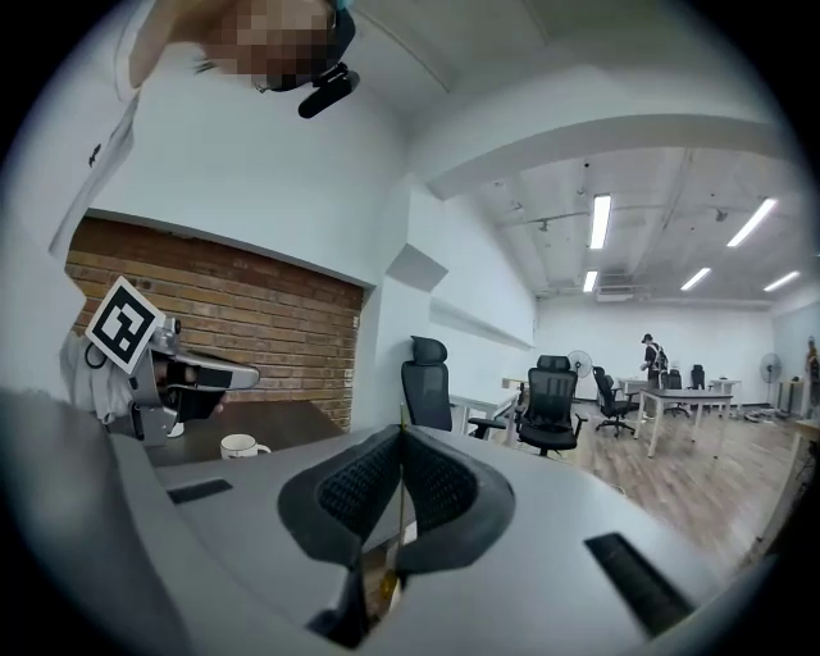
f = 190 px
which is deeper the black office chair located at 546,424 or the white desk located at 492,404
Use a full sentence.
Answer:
Of the black office chair located at 546,424 and the white desk located at 492,404, the one farther from the camera is the black office chair.
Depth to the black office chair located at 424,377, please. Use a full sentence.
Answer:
The black office chair located at 424,377 is at a depth of 41.4 in.
